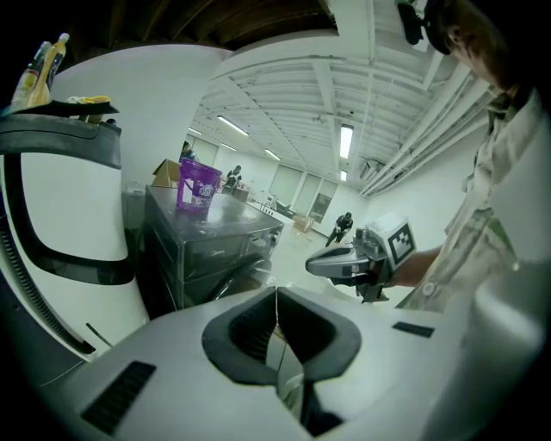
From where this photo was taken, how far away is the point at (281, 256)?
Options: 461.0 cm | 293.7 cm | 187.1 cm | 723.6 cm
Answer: 293.7 cm
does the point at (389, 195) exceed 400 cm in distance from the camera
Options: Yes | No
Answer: No
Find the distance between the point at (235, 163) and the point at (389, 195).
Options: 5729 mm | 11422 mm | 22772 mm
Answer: 5729 mm
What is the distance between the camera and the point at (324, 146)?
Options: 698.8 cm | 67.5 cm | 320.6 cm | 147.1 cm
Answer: 320.6 cm
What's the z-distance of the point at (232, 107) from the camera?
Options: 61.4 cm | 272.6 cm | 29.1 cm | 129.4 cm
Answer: 272.6 cm
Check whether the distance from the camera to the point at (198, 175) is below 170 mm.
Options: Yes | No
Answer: No
